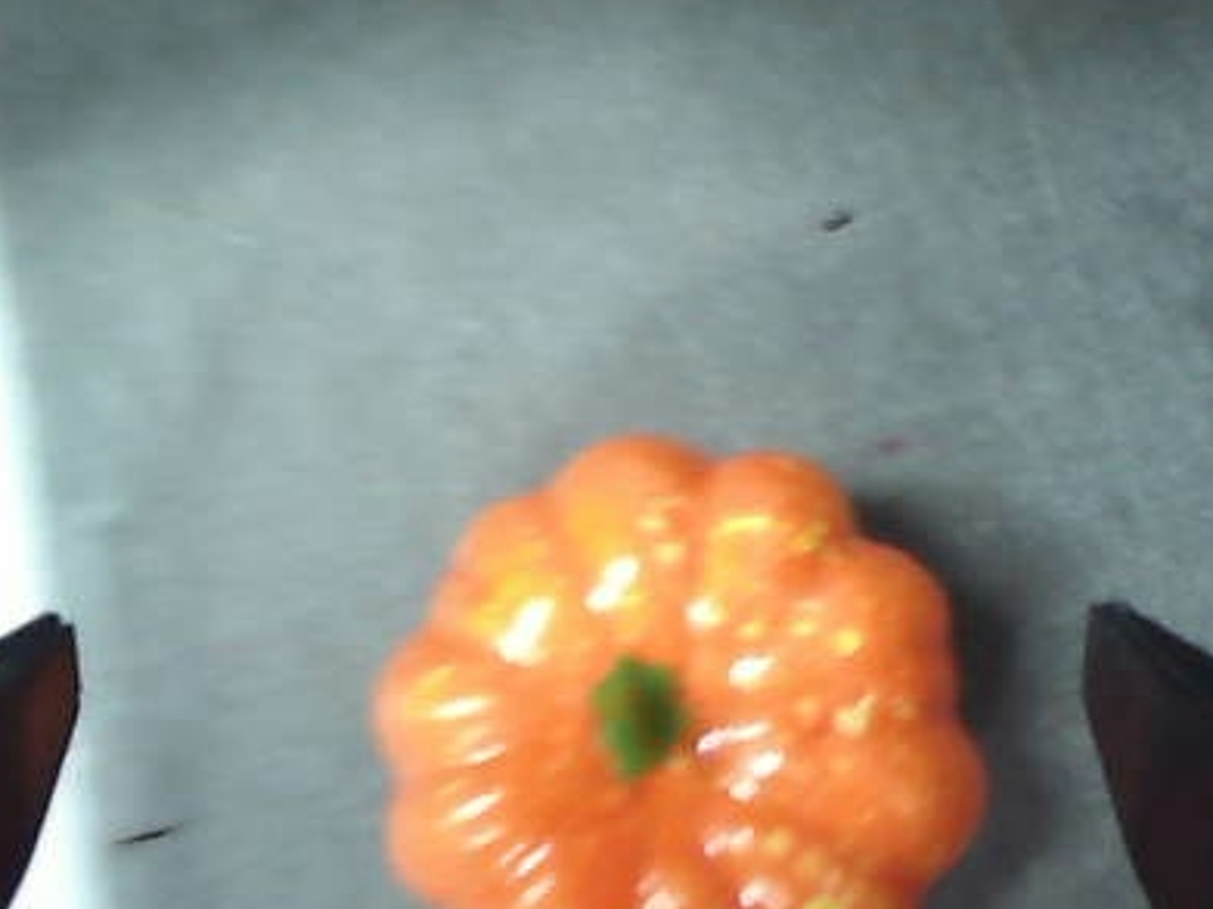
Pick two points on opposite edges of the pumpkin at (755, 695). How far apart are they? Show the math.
Actual size ≈ 8.1 cm
Opposite edges: (420, 895), (938, 588)
Size in the image = √((938 - 420)² + (895 - 588)²) = 602 px
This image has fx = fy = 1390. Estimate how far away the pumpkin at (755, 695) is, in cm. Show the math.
Depth = focal length · actual size / size in the image = 1390 · 8.1 / 602 = 18.7 cm
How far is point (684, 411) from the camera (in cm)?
24.4
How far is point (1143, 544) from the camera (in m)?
0.223
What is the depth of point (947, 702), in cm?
18.5
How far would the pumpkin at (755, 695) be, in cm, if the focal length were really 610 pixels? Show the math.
Depth = focal length · actual size / size in the image = 610 · 8.1 / 602 = 8.2 cm
